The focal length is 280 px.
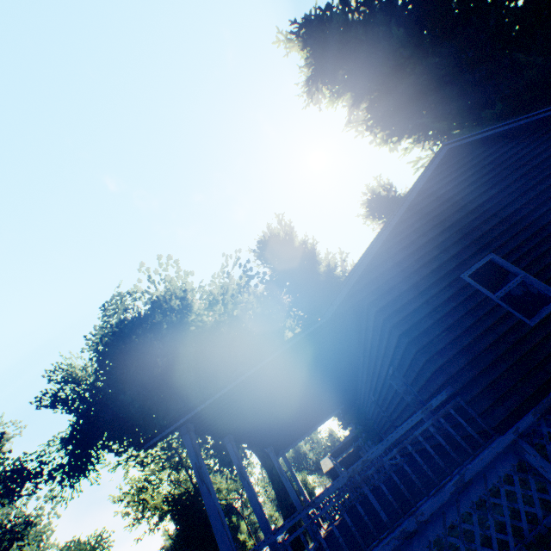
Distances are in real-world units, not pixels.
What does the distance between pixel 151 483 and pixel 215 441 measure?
2208cm

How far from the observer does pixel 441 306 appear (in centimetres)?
612

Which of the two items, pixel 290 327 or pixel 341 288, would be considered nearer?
pixel 341 288

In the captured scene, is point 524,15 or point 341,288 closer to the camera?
point 341,288

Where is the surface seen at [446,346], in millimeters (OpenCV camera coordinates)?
(3492, 1451, 5629)

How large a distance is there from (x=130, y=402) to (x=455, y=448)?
2480 cm

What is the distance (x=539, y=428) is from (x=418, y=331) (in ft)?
7.67

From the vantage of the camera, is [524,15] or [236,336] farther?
[236,336]

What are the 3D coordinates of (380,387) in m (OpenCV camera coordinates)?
(3.76, 4.01, 9.83)

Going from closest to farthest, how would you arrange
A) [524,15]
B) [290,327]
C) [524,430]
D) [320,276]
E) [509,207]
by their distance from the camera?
[524,430], [509,207], [524,15], [320,276], [290,327]

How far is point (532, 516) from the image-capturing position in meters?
4.57

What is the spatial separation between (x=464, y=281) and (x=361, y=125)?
1398cm

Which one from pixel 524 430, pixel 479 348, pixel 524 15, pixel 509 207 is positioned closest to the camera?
pixel 524 430

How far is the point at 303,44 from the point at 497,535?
25564 mm

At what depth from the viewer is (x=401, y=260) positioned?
700 cm

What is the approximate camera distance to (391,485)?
958 cm

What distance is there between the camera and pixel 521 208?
7059mm

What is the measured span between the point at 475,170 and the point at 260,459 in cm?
3004

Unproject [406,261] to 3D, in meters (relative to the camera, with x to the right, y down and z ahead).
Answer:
(3.31, -0.36, 6.95)

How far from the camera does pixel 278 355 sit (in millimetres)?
5875

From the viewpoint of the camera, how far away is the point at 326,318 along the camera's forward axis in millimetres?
6012

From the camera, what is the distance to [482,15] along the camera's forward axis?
10.9 m

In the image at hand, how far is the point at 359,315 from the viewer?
730cm
